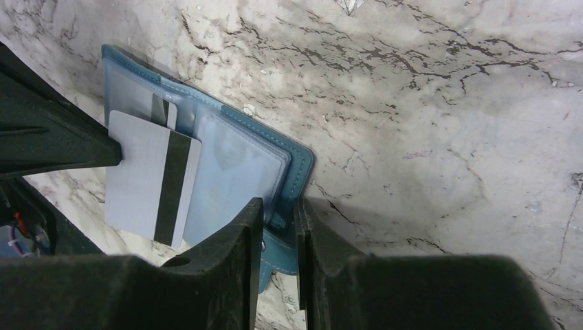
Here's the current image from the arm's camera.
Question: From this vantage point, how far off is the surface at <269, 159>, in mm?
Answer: 146 mm

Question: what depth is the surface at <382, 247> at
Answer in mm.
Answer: 137 mm

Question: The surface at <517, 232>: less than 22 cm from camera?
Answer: Yes

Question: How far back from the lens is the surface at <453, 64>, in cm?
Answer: 10.2 cm

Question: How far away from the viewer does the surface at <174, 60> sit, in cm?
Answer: 16.8 cm

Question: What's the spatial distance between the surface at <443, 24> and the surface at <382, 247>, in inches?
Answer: 3.7 in

